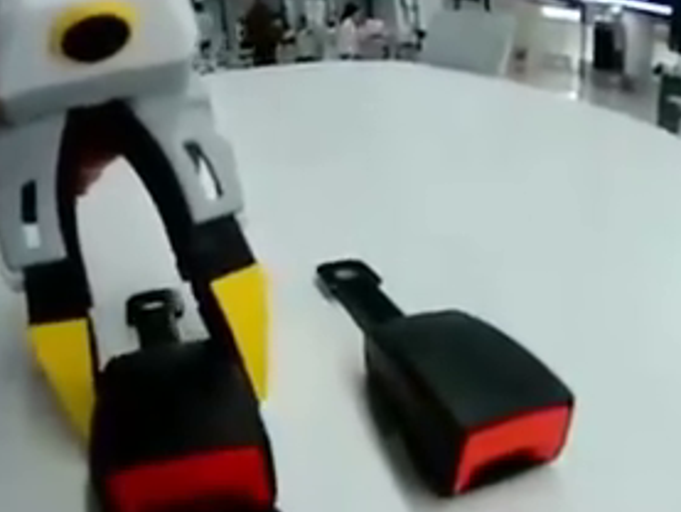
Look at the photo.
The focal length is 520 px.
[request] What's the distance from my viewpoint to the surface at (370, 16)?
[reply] 5712 millimetres.
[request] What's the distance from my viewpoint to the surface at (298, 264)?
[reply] 294 millimetres.
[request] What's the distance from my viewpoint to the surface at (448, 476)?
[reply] 142 millimetres.
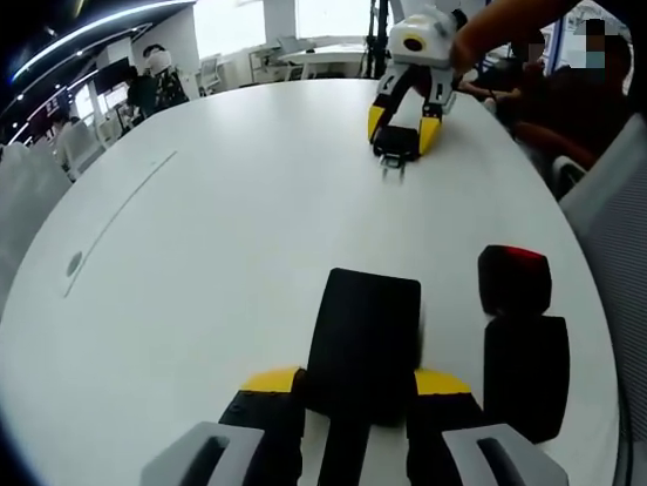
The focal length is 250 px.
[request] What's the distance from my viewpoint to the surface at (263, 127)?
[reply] 365 millimetres.
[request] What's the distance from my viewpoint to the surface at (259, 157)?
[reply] 290 millimetres.
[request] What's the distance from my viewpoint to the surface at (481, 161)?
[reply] 261 millimetres.
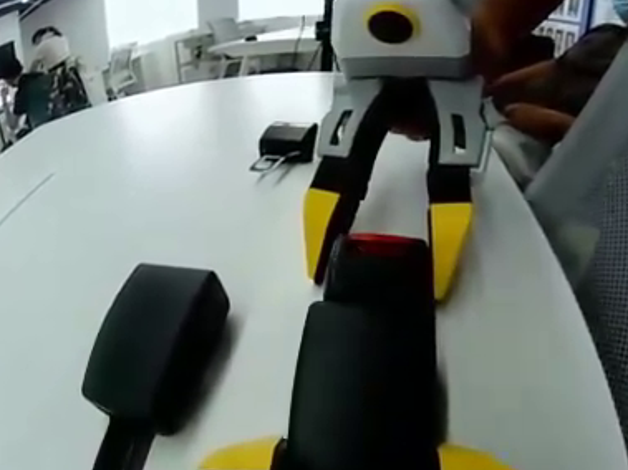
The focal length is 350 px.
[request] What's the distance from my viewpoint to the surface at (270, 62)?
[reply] 2112 millimetres.
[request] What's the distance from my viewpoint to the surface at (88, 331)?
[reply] 162 millimetres.
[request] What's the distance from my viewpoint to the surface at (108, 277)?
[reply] 196 millimetres.
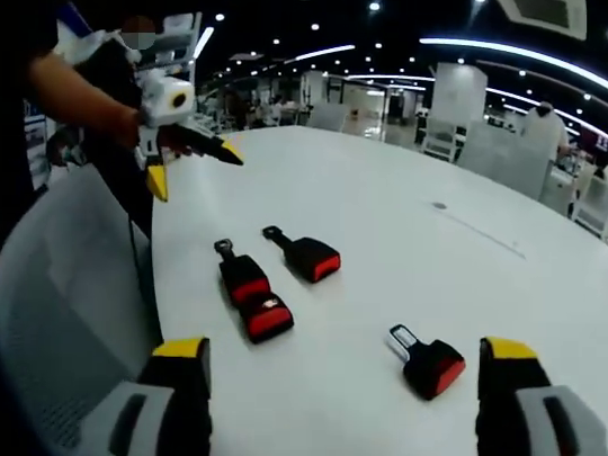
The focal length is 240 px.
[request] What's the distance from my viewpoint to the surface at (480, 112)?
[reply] 3456 millimetres.
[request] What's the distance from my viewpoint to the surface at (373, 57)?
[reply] 4685 millimetres.
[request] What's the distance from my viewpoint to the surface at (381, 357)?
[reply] 205 millimetres.
